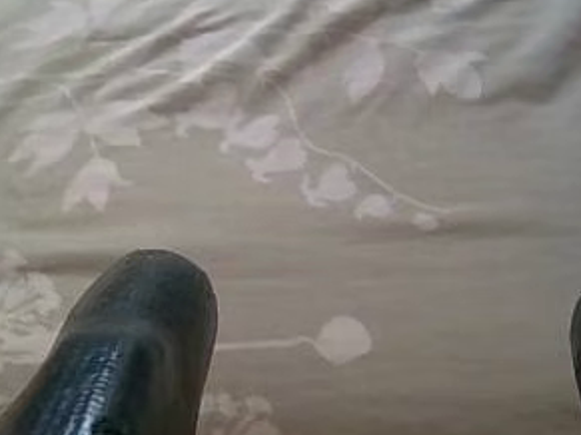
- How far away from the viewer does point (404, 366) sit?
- approx. 31.2 cm
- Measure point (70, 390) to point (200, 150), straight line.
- approx. 31.9 cm
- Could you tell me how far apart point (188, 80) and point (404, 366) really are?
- approx. 18.5 cm
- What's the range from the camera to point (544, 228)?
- approx. 33.6 cm
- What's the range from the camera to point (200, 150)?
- approx. 38.2 cm
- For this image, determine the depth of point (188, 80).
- approx. 40.8 cm
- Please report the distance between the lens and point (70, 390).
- approx. 6.7 cm
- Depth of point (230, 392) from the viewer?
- approx. 31.7 cm
